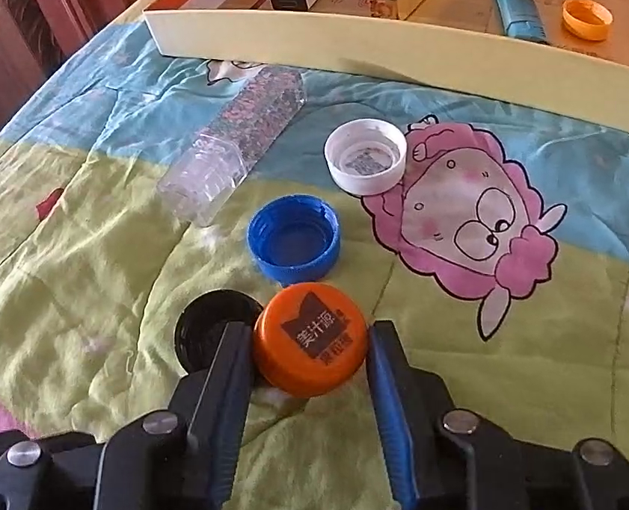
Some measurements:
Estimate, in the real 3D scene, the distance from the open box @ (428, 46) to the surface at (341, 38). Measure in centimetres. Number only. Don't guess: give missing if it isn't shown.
4.1
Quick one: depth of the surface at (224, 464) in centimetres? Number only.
7.9
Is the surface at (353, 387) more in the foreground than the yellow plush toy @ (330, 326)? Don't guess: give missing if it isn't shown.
missing
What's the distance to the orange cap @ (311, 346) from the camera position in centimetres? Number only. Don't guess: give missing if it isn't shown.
11.5
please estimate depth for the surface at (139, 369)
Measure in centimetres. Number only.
14.5
